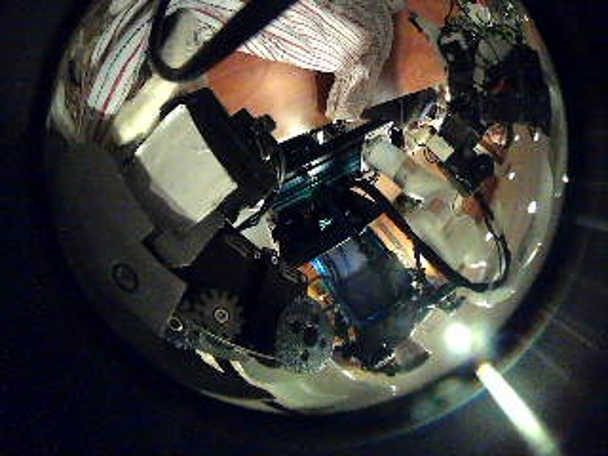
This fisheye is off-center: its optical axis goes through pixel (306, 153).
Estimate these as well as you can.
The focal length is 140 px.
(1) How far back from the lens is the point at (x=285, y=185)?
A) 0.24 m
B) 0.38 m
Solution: B
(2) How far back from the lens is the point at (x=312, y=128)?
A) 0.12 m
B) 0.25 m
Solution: B
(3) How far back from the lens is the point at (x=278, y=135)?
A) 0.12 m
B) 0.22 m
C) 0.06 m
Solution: B
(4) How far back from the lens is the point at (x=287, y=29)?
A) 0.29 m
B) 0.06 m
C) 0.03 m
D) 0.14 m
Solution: D
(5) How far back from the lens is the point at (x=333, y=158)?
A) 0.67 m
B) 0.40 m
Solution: B
